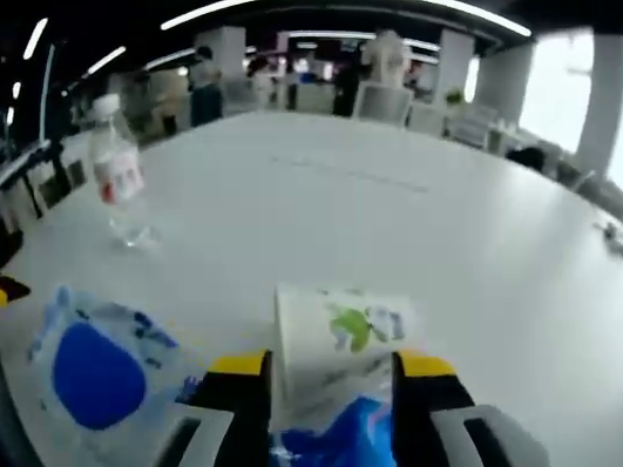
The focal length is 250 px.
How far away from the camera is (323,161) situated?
18.77 inches

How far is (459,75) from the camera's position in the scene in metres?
3.666

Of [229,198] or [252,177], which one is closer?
[229,198]

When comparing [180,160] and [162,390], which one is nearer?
[162,390]

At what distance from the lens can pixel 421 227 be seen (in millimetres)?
301

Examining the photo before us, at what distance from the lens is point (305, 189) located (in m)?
0.368

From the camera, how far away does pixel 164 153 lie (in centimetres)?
54.7

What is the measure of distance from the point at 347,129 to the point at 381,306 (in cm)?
71.9

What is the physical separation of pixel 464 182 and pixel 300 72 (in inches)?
161.42

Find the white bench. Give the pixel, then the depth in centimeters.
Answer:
[503, 268], 23.9 centimeters

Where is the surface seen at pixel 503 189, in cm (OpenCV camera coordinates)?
(46.0, -11.3, 46.4)

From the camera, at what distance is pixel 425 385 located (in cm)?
6.8

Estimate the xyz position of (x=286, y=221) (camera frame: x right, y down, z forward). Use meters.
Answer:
(-0.029, -0.015, 0.298)

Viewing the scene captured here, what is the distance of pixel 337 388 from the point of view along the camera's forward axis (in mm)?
108

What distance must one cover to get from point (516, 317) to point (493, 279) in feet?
0.183

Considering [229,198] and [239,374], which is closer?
[239,374]

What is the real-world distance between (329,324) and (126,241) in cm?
28.3

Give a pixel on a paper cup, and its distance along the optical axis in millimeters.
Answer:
(339,332), 115 millimeters

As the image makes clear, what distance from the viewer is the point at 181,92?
3.599m

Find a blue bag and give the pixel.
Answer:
(333, 466)

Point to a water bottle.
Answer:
[116,174]
